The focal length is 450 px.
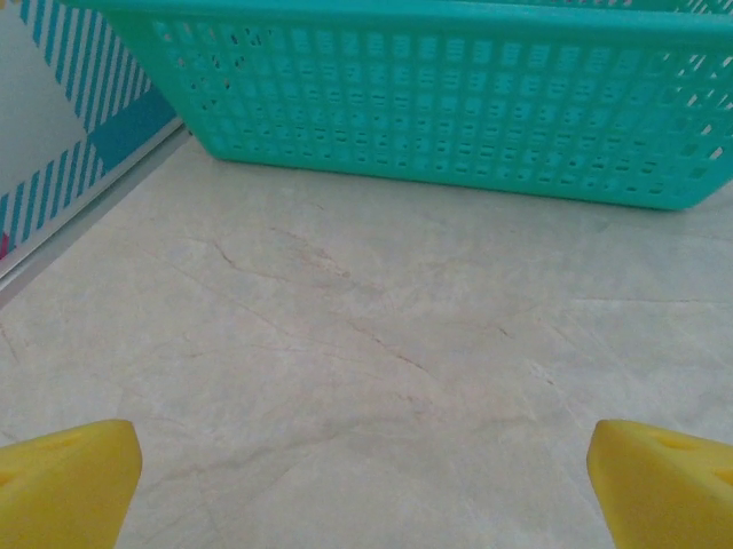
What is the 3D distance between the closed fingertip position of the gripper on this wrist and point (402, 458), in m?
0.076

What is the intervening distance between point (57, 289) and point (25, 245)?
0.074 m

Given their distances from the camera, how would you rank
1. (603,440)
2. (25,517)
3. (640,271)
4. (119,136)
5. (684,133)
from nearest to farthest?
(25,517) → (603,440) → (684,133) → (640,271) → (119,136)

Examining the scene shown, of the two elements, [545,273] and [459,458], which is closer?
[459,458]

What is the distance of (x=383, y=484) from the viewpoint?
0.511 ft

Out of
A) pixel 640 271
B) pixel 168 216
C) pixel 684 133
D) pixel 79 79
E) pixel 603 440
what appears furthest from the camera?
pixel 79 79

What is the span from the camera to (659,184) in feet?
0.705

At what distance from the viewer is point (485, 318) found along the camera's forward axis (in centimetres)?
19.8

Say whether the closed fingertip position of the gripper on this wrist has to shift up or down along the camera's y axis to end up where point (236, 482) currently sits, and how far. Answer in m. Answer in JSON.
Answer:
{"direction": "down", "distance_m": 0.038}

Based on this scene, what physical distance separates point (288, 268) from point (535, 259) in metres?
0.120

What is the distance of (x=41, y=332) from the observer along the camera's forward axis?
0.201 m

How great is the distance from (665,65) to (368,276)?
140 mm

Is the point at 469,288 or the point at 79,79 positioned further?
the point at 79,79

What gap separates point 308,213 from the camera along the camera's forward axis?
0.244 meters

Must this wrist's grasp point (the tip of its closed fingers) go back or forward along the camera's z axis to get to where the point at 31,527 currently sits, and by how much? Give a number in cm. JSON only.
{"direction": "back", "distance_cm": 2.8}

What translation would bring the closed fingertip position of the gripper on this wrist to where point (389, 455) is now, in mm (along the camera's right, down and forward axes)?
(10, 30, 69)

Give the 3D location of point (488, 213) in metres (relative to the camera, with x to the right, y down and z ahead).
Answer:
(0.068, -0.033, 0.239)

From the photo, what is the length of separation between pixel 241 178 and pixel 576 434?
21.4 cm

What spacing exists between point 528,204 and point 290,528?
0.192 meters

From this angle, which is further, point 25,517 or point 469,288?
point 469,288

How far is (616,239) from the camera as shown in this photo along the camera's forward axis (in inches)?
8.84

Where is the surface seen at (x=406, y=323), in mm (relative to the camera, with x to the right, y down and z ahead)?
(20, 21, 198)

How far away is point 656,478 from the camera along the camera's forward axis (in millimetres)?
74

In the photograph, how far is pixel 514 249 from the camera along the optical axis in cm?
22.2

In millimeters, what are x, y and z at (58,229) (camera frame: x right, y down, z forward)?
(-179, -28, 264)

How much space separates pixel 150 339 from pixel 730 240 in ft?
0.922

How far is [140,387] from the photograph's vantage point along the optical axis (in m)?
0.182
